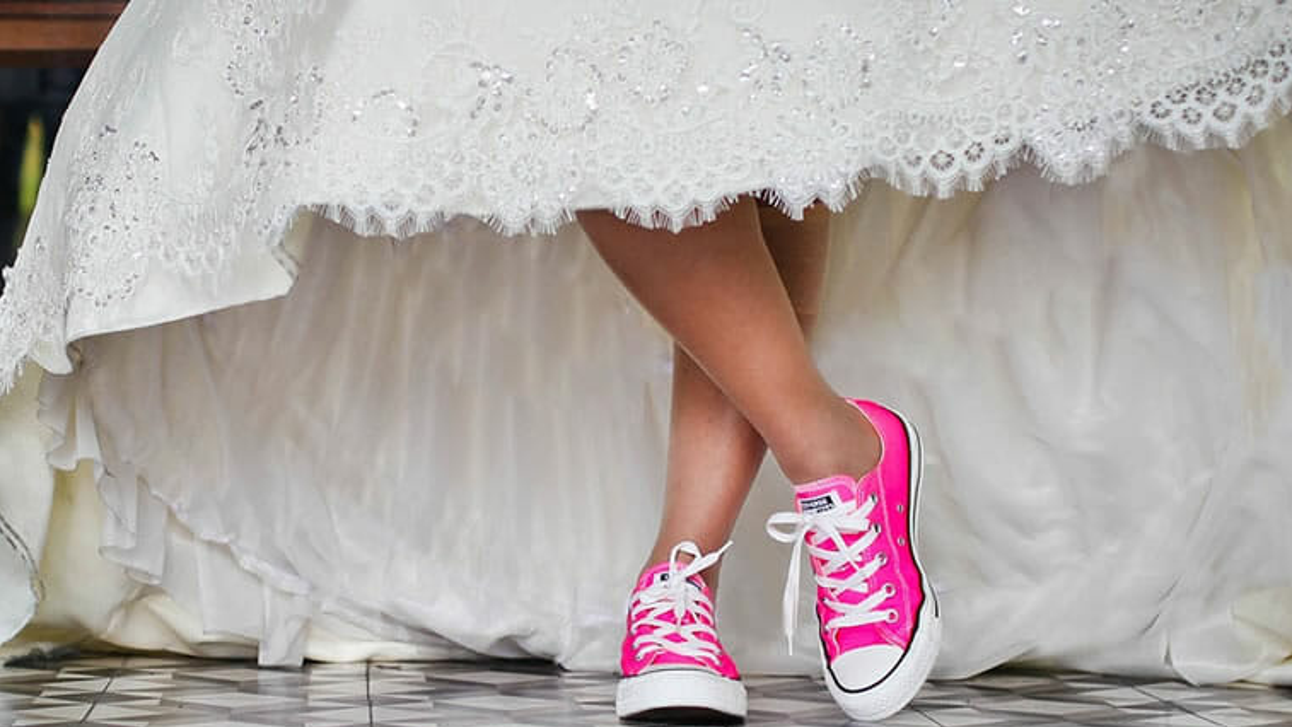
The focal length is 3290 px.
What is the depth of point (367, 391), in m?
2.953
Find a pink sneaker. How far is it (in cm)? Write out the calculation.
Pixel: (864, 575)
Endpoints: (859, 400), (872, 719)
Span in pixels = √((872 − 859)² + (719 − 400)²) = 319 px
Actual span ≈ 24.5 cm
Distance from the camera = focal length × actual span / span in pixels = 3290 × 24.5 / 319 = 252.7 cm
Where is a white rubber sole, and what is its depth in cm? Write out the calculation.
Pixel: (919, 633)
Endpoints: (883, 719), (919, 432)
Span in pixels = √((919 − 883)² + (719 − 432)²) = 289 px
Actual span ≈ 22.0 cm
Distance from the camera = focal length × actual span / span in pixels = 3290 × 22.0 / 289 = 250.4 cm
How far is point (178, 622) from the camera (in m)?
2.905
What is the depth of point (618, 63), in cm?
241.9
